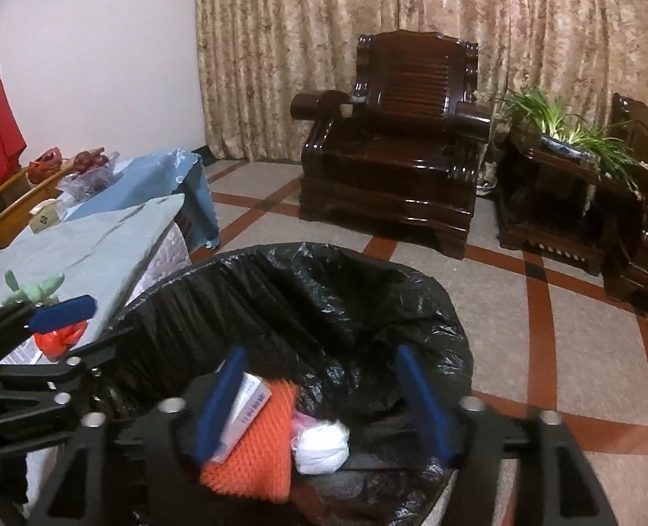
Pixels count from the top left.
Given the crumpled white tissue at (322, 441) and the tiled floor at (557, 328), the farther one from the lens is the tiled floor.
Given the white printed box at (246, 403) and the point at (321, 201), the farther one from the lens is the point at (321, 201).
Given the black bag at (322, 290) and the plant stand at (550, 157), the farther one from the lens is the plant stand.
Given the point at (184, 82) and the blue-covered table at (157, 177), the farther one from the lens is the point at (184, 82).
